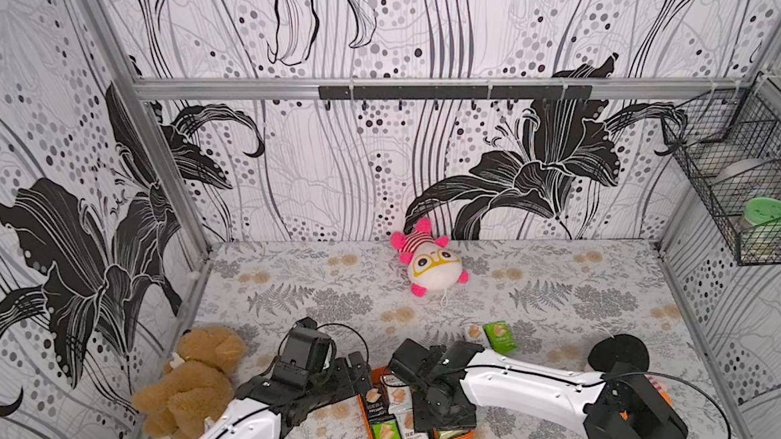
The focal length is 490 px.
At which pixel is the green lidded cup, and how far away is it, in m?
(764, 223), 0.734 m
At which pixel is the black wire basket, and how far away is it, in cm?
(776, 189), 82.5 cm
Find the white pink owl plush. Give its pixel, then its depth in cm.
(431, 265), 109.8 cm
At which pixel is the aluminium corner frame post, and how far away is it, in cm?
(150, 134), 99.5 cm
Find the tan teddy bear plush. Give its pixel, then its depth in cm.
(207, 354), 93.0 cm
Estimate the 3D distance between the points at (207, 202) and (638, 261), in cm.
106.1
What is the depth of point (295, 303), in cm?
112.2
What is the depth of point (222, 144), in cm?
104.8
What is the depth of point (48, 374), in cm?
75.5
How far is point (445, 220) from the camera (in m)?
1.225
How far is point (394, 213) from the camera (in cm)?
120.6
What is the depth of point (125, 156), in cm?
94.7
